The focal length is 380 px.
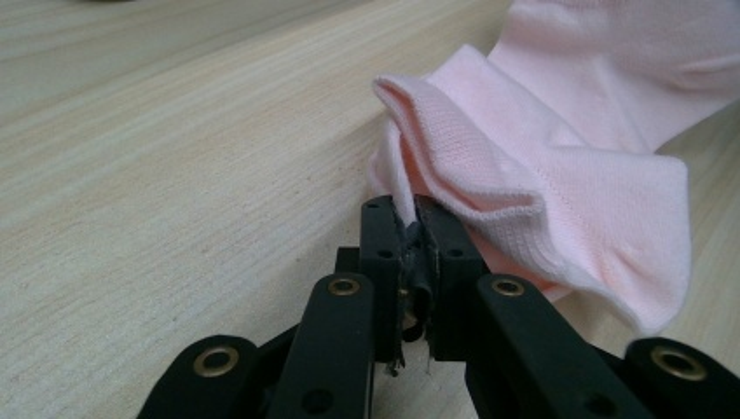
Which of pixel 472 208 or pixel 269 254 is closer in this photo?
pixel 472 208

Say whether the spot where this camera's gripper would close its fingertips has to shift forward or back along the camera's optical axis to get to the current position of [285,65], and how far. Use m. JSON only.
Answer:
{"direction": "forward", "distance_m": 0.037}

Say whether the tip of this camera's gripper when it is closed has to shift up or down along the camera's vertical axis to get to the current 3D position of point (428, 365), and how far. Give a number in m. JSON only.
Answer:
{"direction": "down", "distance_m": 0.034}

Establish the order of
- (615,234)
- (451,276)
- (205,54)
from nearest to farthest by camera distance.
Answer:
(451,276)
(615,234)
(205,54)

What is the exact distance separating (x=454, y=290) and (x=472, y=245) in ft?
0.033

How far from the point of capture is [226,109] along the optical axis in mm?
133

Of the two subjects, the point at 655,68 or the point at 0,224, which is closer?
the point at 0,224

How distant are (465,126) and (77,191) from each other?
4.29 inches

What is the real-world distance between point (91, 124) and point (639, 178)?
0.529ft

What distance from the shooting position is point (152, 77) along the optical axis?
13.4 centimetres

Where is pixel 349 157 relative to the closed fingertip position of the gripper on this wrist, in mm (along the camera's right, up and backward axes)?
(-17, 25, -19)

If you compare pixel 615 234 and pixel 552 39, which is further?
pixel 552 39

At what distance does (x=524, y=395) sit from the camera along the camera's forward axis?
52 mm

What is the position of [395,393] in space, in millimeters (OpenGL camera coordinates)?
(6, -46, -95)

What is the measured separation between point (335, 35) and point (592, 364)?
0.515 ft

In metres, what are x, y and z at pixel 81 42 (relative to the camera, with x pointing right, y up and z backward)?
(-0.105, 0.061, -0.136)

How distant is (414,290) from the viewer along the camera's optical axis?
79mm

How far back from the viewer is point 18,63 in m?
0.126

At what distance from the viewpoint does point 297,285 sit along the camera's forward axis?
0.346ft

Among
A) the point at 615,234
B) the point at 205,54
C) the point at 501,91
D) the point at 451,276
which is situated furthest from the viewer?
the point at 205,54

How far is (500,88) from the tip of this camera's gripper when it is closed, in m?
0.058

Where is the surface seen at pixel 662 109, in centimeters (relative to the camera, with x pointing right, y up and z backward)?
(12.3, 4.2, -15.8)

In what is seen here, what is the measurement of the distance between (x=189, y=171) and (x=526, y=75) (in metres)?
0.144

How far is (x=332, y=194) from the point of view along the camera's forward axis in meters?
0.123

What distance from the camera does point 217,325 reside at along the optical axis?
0.096m

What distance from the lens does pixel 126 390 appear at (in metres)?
0.085

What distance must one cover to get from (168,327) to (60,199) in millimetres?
50
